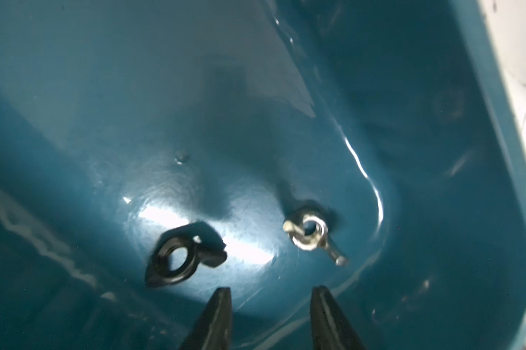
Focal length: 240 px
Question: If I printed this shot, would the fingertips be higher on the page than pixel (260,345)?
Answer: yes

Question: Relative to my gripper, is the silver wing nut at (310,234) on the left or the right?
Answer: right

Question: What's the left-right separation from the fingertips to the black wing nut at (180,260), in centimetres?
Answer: 4.5 centimetres left

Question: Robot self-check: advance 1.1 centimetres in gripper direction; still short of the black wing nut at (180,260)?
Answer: yes

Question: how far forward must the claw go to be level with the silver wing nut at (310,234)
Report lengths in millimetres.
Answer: about 37 millimetres

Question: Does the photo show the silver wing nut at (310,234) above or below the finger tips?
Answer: above

